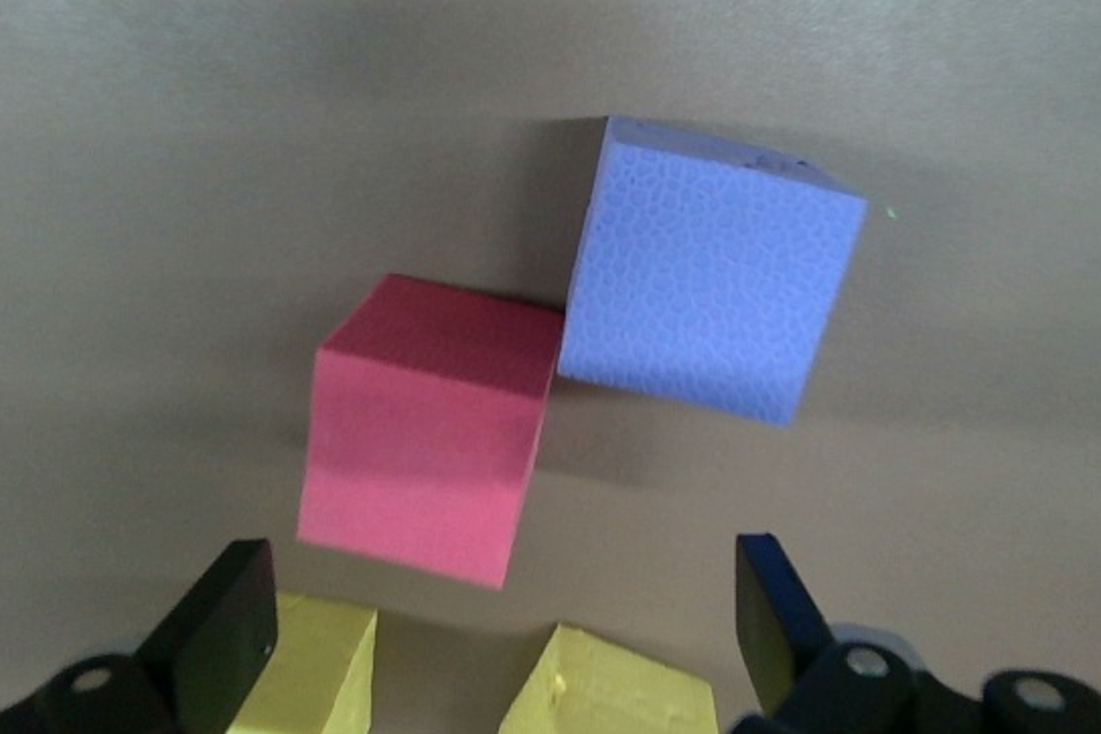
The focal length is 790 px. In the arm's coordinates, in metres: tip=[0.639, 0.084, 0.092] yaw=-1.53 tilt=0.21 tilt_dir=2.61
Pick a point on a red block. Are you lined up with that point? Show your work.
Red block: pixel (428, 430)
Going straight down, the gripper lands at: (530, 453)
Offset right in the picture ≈ -0.027 m
Offset up in the picture ≈ 0.005 m
Picture right, in the arm's axes = (cos(yaw), sin(yaw)) = (cos(-1.53), sin(-1.53)) = (0.041, -0.999)
Picture up, in the arm's axes = (-sin(yaw), cos(yaw)) = (0.999, 0.041)
Move = offset right · picture right + offset up · picture up = -0.027 · (0.041, -0.999) + 0.005 · (0.999, 0.041) = (0.004, 0.027) m
Target = tip + move = (0.639, 0.084) + (0.004, 0.027) = (0.643, 0.111) m
Length of the move = √(0.004² + 0.027²) = 0.027 m
Lined up (within 0.02 m)? 0.027 ≥ 0.02, so no
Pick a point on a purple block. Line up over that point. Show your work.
Purple block: pixel (710, 270)
Going straight down, the gripper lands at: (530, 453)
Offset right in the picture ≈ 0.043 m
Offset up in the picture ≈ 0.049 m
Picture right, in the arm's axes = (cos(yaw), sin(yaw)) = (cos(-1.53), sin(-1.53)) = (0.041, -0.999)
Picture up, in the arm's axes = (-sin(yaw), cos(yaw)) = (0.999, 0.041)
Move = offset right · picture right + offset up · picture up = 0.043 · (0.041, -0.999) + 0.049 · (0.999, 0.041) = (0.051, -0.041) m
Target = tip + move = (0.639, 0.084) + (0.051, -0.041) = (0.690, 0.043) m
Length of the move = √(0.051² + (-0.041)²) = 0.065 m
Lined up before moving (within 0.02 m)? 0.065 ≥ 0.02, so no
